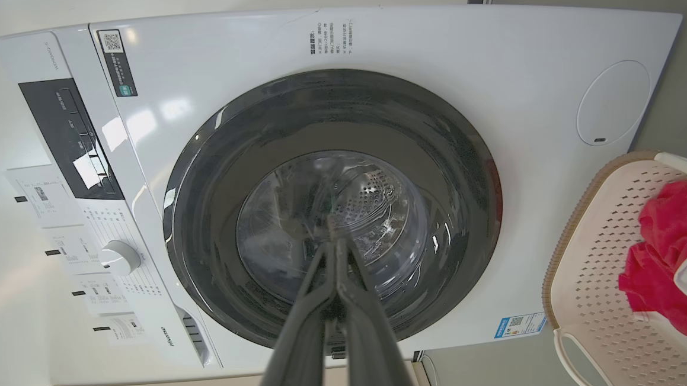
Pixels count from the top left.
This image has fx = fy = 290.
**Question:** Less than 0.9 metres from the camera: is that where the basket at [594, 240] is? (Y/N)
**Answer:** Y.

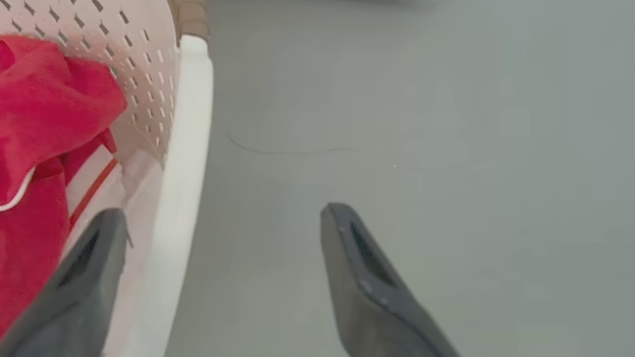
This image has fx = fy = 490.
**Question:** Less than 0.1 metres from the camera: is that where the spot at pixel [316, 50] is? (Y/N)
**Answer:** N.

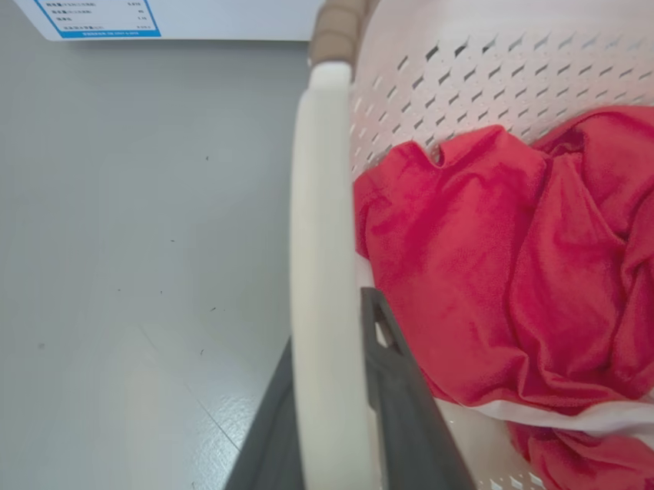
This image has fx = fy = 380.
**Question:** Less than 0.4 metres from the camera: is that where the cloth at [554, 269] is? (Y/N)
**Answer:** Y.

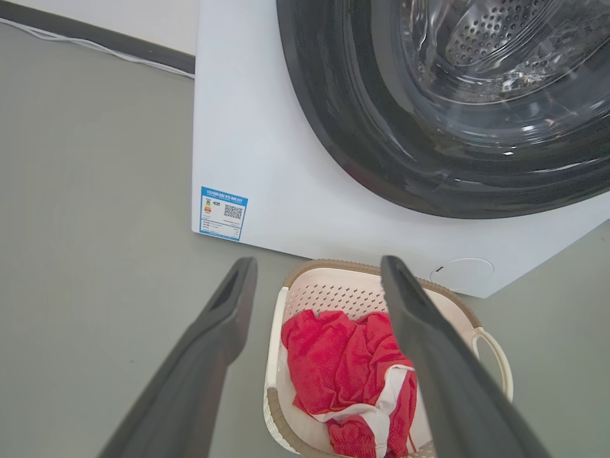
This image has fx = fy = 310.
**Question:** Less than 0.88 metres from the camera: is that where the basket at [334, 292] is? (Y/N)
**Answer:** Y.

